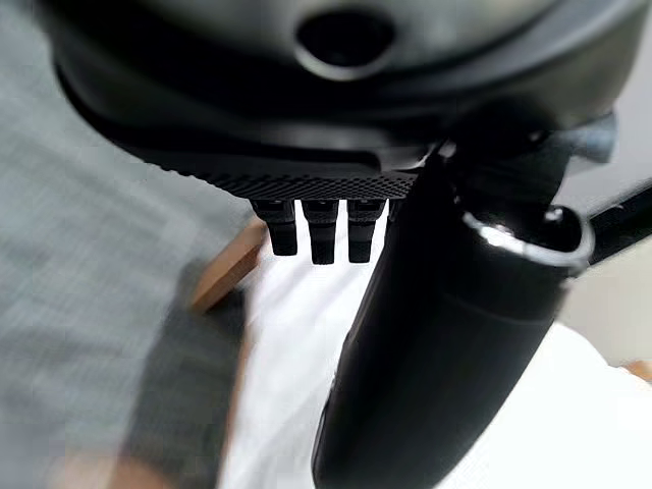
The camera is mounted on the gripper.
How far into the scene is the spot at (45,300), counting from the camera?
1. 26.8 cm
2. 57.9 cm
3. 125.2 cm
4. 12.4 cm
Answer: 2
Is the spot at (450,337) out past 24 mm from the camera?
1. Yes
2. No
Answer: 1
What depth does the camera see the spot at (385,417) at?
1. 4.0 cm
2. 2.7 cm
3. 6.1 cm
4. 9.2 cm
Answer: 3
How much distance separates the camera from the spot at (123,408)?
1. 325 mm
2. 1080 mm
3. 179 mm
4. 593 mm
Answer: 4
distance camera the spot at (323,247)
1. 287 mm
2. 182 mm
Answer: 2
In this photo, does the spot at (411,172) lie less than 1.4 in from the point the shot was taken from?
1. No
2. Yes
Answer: 1
